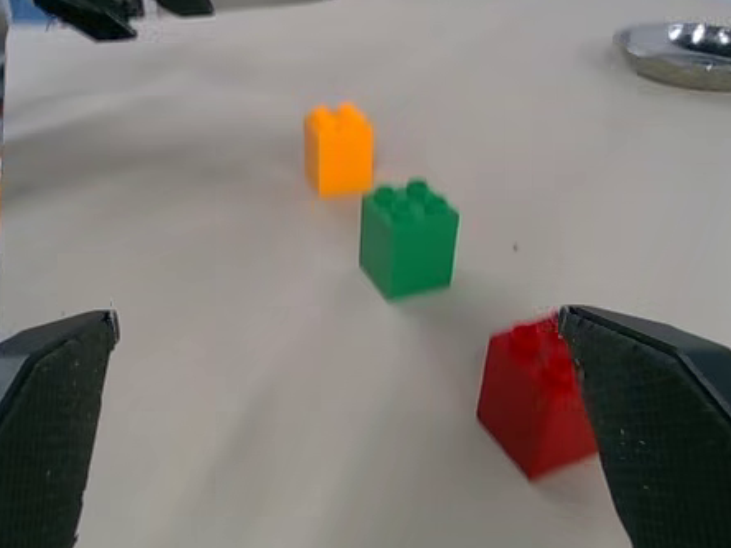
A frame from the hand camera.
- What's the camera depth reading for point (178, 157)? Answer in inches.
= 15.9
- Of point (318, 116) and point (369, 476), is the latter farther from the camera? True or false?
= False.
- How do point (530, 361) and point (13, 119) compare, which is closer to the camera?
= point (530, 361)
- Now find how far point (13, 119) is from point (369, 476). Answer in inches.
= 15.6
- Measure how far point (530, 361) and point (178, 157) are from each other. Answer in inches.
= 11.2
